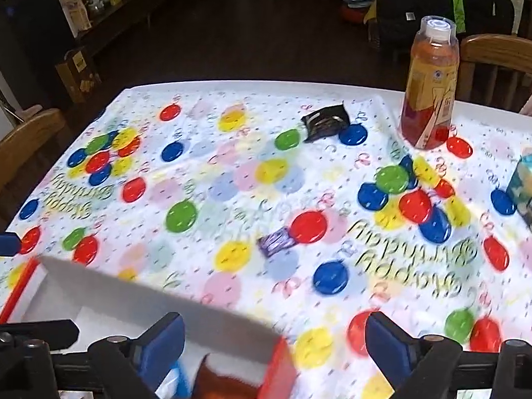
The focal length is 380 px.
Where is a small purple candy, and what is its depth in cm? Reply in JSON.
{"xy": [276, 242], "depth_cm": 43.6}
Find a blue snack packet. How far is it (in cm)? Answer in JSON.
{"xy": [181, 377], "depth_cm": 35.0}
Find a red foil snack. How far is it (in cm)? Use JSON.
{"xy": [224, 391], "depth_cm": 29.9}
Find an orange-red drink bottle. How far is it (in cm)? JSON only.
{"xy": [428, 93], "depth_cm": 42.7}
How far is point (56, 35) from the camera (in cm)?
190.5
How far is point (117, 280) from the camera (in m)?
0.312
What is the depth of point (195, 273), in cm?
43.0
